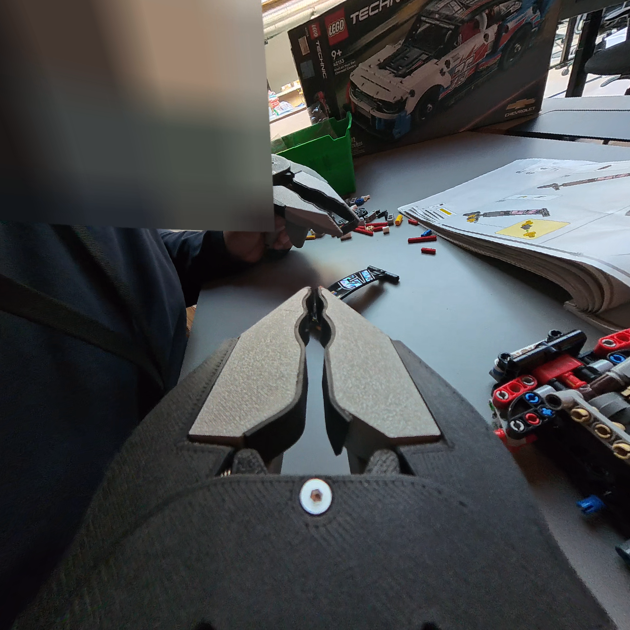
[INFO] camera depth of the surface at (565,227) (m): 0.204
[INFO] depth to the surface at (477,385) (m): 0.171
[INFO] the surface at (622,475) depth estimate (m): 0.107
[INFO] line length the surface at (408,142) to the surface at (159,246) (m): 0.588
